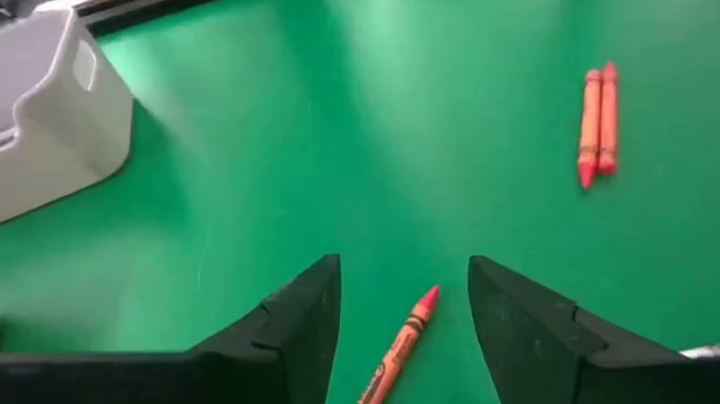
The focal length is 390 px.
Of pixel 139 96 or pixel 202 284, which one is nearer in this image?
pixel 202 284

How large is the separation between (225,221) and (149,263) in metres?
0.053

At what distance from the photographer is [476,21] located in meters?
0.322

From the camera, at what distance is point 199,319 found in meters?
0.218

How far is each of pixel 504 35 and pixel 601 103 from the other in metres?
0.105

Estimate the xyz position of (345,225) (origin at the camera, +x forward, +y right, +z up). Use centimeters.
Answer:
(23.2, -0.8, -1.4)

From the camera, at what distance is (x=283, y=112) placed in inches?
12.19

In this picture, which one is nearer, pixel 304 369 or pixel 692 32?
pixel 304 369

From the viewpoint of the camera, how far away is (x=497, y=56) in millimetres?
288

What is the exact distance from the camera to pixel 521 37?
0.968 feet

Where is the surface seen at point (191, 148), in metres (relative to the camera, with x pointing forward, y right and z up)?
(0.311, -0.132, 0.042)

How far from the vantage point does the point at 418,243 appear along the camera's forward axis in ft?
0.699

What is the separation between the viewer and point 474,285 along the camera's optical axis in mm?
100

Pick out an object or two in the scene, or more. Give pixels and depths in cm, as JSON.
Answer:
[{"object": "red crayon", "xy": [396, 353], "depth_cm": 17.8}]

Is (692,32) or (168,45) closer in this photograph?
(692,32)

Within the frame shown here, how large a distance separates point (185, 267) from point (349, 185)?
0.368 ft

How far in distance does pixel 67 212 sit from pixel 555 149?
0.345 metres

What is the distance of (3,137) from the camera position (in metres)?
0.376
